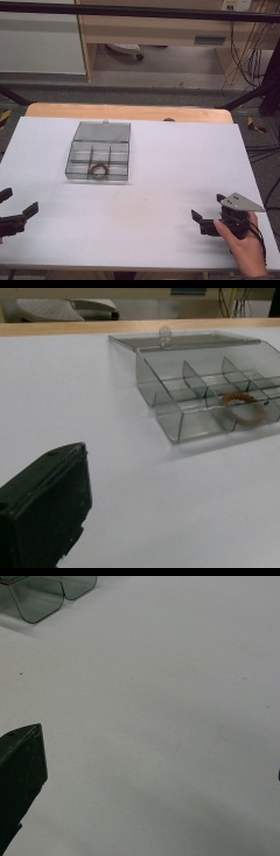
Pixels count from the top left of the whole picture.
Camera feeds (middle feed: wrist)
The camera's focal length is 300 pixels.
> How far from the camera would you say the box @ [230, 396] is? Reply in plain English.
Approximately 33.2 cm.
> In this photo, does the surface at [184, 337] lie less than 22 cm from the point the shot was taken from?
no
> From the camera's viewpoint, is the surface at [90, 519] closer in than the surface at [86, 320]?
yes
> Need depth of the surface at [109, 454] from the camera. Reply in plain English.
The camera is 26.9 cm from the surface at [109, 454].
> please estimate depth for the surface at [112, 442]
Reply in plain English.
Looks like 28.2 cm.
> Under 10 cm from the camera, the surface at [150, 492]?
no
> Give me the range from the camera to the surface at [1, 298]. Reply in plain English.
The depth is 138.6 cm.
